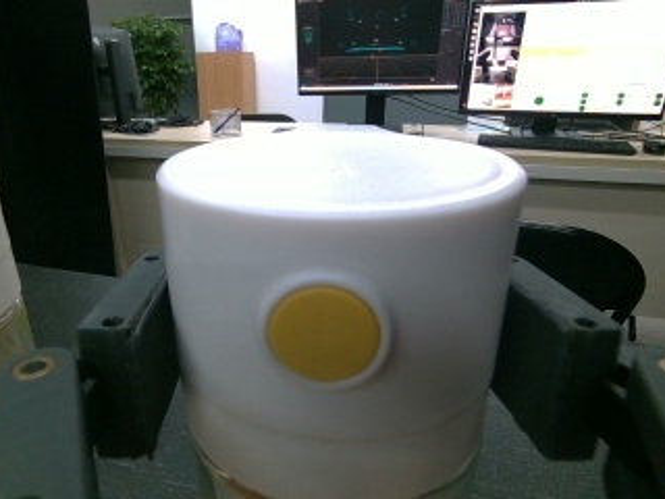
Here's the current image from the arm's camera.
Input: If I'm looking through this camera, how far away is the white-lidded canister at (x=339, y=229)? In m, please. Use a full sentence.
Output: Seen from the camera, the white-lidded canister at (x=339, y=229) lies at a depth of 0.056 meters.
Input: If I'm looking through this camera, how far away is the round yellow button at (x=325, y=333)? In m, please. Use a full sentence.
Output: Seen from the camera, the round yellow button at (x=325, y=333) lies at a depth of 0.060 meters.
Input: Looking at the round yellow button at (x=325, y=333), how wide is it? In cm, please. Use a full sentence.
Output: Width-wise, the round yellow button at (x=325, y=333) comes in at 1.5 centimeters.
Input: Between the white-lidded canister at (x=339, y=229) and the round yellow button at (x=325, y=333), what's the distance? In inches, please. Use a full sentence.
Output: The vector from the white-lidded canister at (x=339, y=229) to the round yellow button at (x=325, y=333) has a length of 0.6 inches.
